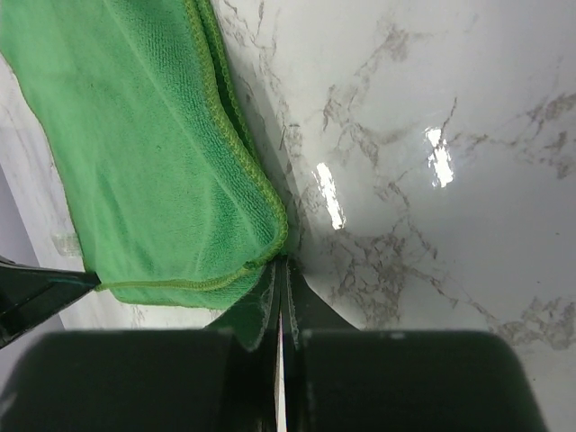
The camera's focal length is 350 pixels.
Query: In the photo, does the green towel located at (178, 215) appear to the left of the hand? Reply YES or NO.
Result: YES
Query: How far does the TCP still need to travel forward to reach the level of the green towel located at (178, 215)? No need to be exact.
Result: 2 in
